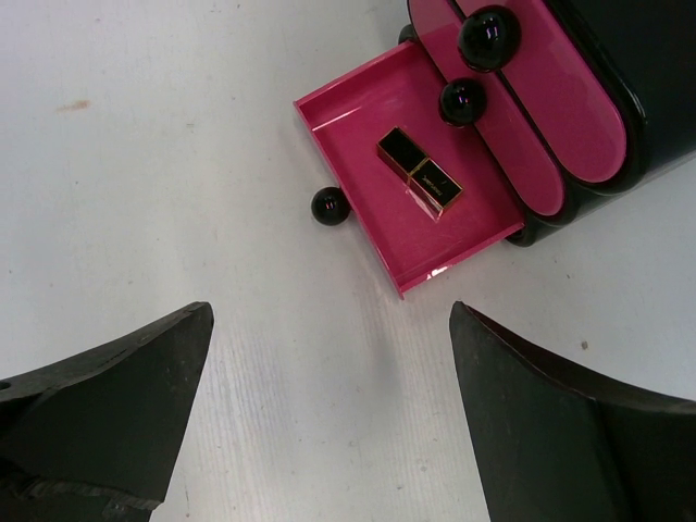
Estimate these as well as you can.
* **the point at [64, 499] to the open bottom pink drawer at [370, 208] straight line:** 29 cm.
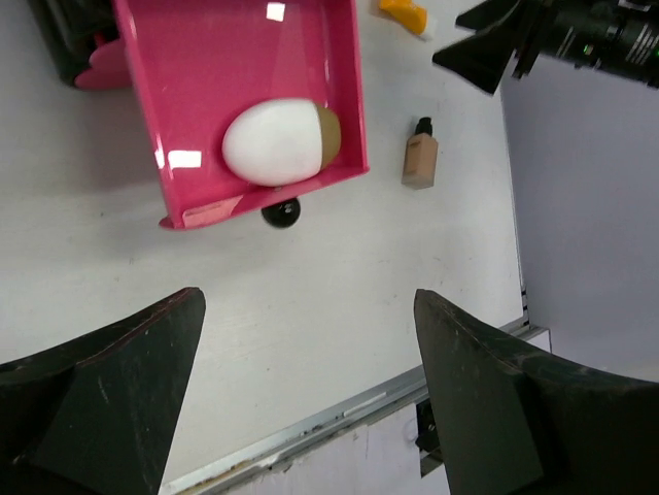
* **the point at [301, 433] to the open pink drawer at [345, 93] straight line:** 36 cm.
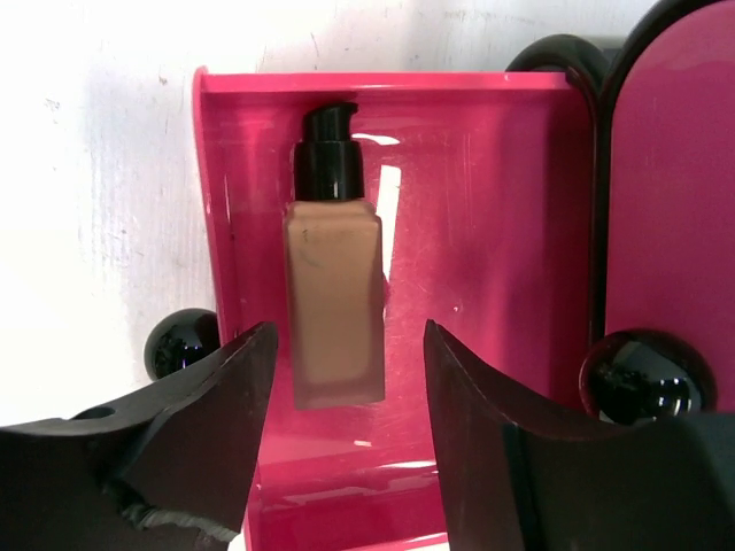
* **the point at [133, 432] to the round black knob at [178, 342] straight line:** 9 cm.
